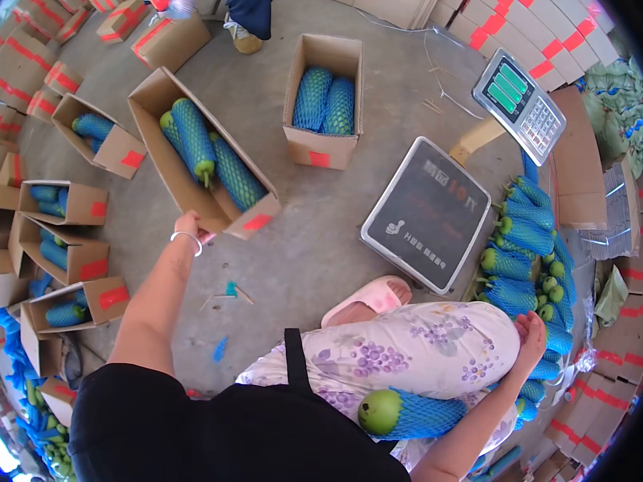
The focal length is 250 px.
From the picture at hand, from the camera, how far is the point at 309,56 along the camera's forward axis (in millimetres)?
482

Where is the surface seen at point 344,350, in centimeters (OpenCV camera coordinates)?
(4.0, 17.6, 37.1)

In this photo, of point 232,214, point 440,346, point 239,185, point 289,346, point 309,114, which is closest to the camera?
point 440,346

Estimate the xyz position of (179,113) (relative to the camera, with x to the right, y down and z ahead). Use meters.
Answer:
(-0.378, -0.350, 0.525)

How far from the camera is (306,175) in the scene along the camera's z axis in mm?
652

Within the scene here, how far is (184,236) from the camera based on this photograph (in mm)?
411

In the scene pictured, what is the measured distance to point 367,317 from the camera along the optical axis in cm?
58.6

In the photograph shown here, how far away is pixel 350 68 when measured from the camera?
0.481 m

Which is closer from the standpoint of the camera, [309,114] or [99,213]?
[309,114]

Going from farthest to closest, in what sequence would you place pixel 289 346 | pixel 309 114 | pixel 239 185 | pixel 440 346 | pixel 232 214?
pixel 232 214
pixel 239 185
pixel 309 114
pixel 289 346
pixel 440 346

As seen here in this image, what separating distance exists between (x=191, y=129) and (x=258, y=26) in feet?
1.365

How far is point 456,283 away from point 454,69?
805 millimetres

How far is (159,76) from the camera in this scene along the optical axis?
450 mm

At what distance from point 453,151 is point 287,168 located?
496 mm

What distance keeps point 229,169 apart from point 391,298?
1.731 ft

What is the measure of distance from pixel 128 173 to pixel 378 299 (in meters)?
0.854

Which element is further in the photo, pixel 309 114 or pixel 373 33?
pixel 373 33

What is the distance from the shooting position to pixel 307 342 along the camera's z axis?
1.378 feet

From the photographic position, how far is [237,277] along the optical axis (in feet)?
2.127

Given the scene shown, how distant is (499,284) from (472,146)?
402 mm

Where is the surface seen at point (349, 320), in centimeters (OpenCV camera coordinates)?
(7.5, 20.3, 61.0)

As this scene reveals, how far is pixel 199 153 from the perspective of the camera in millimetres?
522
